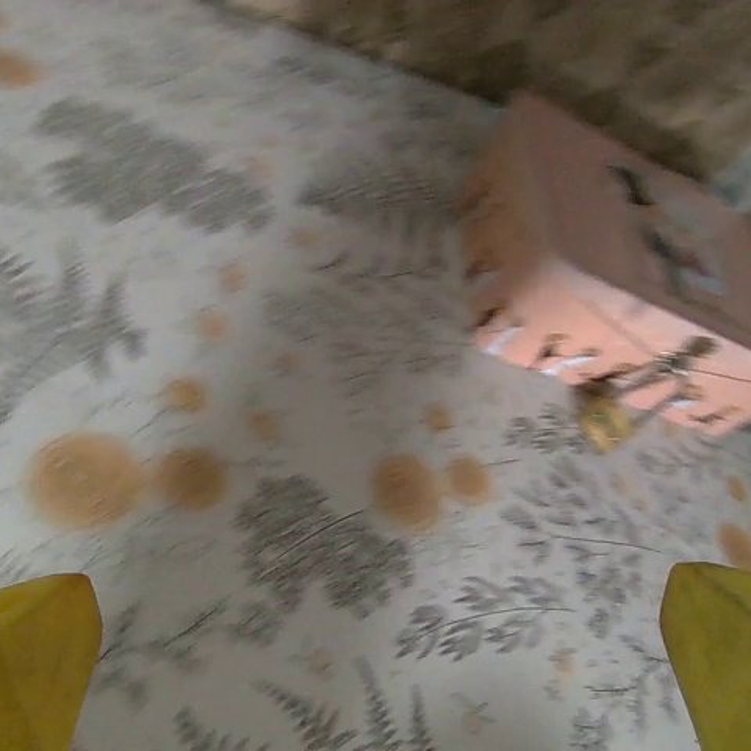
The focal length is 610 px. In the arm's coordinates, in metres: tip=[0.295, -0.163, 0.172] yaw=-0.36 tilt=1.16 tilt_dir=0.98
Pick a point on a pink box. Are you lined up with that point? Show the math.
Pink box: pixel (615, 251)
Where the gripper would land, going straight down: (159, 729)
Gap right in the image ≈ 0.197 m
Gap up in the image ≈ 0.249 m
Image right, in the arm's axes = (cos(yaw), sin(yaw)) = (cos(-0.36), sin(-0.36)) = (0.936, -0.352)
Image up, in the arm's axes = (-sin(yaw), cos(yaw)) = (0.352, 0.936)
Move = gap right × image right + gap up × image up = 0.197 × (0.936, -0.352) + 0.249 × (0.352, 0.936) = (0.272, 0.164) m
Target = tip + move = (0.295, -0.163) + (0.272, 0.164) = (0.567, 0.001) m
Length of the move = √(0.272² + 0.164²) = 0.318 m
Lined up (within 0.02 m)? 0.318 ≥ 0.02, so no
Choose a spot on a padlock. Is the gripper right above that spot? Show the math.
Padlock: pixel (601, 418)
Where the gripper would land, going straight down: (159, 729)
Gap right in the image ≈ 0.233 m
Gap up in the image ≈ 0.183 m
Image right, in the arm's axes = (cos(yaw), sin(yaw)) = (cos(-0.36), sin(-0.36)) = (0.936, -0.352)
Image up, in the arm's axes = (-sin(yaw), cos(yaw)) = (0.352, 0.936)
Move = gap right × image right + gap up × image up = 0.233 × (0.936, -0.352) + 0.183 × (0.352, 0.936) = (0.283, 0.089) m
Target = tip + move = (0.295, -0.163) + (0.283, 0.089) = (0.578, -0.074) m
Length of the move = √(0.283² + 0.089²) = 0.297 m
Lined up (within 0.02 m)? 0.297 ≥ 0.02, so no
